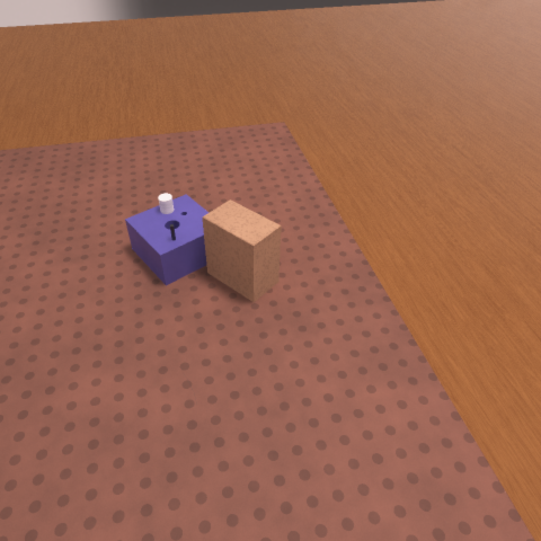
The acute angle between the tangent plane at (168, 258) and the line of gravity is 1 degree.
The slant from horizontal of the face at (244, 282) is 90 degrees.
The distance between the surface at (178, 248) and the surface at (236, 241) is 0.081 m.
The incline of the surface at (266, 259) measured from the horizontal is 90 degrees.
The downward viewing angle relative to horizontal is 43 degrees.
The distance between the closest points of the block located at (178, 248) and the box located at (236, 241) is 0.006 m.
